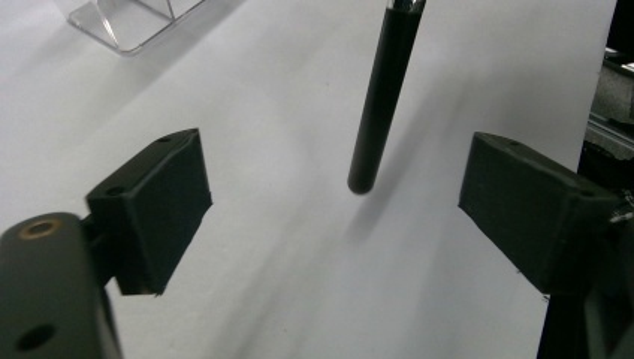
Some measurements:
Prompt: At what distance from the camera does the spot at column 559, row 244 appear? [cm]
Response: 7.3 centimeters

Prompt: What is the direct line distance between the spot at column 510, row 271 and the spot at column 559, row 244? [cm]
Response: 11.4 centimeters

Prompt: How far is the spot at column 102, row 105 from me, looking through this camera? [cm]
Response: 18.9 centimeters

Prompt: I need to know: is the spot at column 510, row 271 nearer the camera than the spot at column 160, row 51 is? Reply YES or NO.
Response: YES

